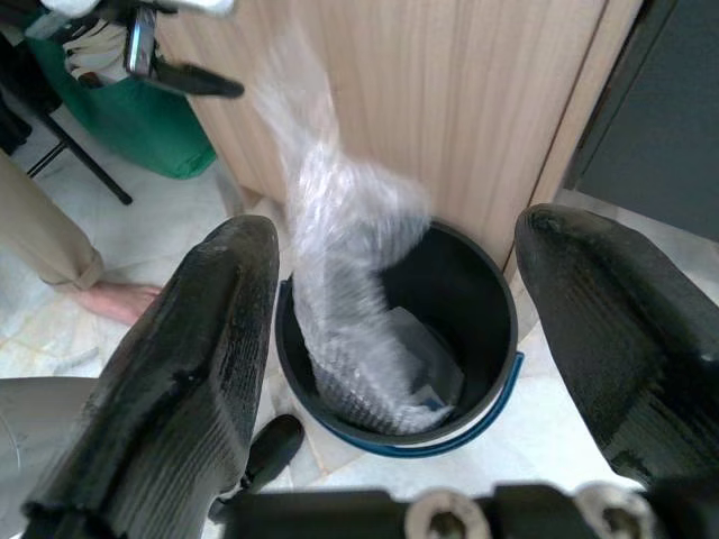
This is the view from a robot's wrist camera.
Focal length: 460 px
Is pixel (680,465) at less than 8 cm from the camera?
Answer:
yes
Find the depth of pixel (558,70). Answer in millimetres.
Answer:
352 mm
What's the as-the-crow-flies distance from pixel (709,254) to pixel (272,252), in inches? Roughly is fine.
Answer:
40 in
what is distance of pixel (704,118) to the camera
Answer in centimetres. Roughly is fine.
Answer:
48 cm
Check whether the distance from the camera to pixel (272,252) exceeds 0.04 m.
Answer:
yes
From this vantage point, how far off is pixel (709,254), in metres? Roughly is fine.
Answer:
0.85 m
